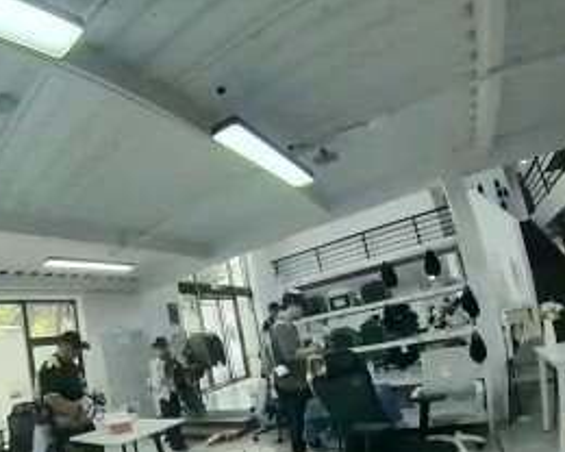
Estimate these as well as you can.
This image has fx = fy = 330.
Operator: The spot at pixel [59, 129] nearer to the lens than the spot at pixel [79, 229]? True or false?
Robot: True.
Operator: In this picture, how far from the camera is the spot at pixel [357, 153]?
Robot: 3.44m.
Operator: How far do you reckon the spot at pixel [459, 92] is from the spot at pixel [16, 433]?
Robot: 5.70m.
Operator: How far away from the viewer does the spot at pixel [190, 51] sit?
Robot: 1.84m.
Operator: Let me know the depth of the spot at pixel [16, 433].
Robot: 2.50m.
